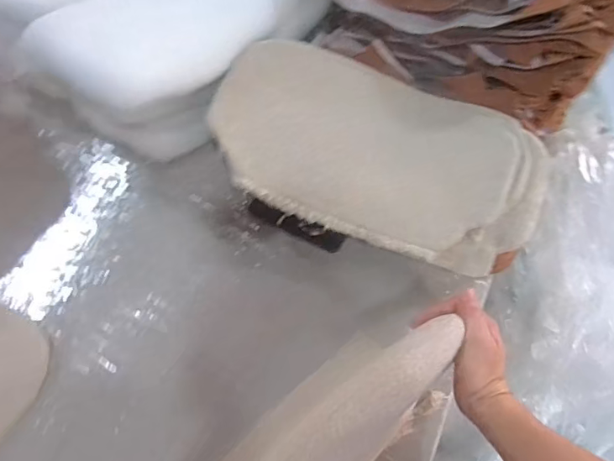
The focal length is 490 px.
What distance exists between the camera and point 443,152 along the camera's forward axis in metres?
0.694

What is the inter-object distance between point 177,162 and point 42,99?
31.9 cm

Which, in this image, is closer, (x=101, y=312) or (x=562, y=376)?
(x=101, y=312)

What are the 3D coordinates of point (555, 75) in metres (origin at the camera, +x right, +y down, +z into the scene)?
(0.392, -0.244, 0.711)

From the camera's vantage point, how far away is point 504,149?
2.236ft

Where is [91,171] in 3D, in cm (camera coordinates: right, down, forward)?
(-34.9, -9.9, 86.3)

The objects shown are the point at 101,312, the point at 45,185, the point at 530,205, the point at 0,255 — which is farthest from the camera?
the point at 45,185

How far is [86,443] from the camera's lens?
2.096ft

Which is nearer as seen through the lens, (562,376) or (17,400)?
(17,400)

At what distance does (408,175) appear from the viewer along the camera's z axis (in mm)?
692

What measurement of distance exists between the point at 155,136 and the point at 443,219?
51.2cm

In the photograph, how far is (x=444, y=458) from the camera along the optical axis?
92.0 centimetres

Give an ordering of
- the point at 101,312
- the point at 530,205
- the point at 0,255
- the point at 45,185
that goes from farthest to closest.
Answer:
the point at 45,185
the point at 0,255
the point at 101,312
the point at 530,205

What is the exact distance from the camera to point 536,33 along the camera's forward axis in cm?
67.7

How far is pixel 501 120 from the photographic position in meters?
0.709

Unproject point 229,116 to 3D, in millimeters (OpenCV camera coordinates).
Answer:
(-109, -170, 738)

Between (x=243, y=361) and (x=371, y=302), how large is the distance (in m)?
0.200

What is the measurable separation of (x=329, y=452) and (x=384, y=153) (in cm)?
42.3

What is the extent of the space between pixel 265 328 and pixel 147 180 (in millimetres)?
322

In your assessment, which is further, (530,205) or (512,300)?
(512,300)

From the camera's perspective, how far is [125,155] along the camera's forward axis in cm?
87.2

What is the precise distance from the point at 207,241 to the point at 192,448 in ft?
0.943

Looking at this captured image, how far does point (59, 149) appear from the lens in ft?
2.923
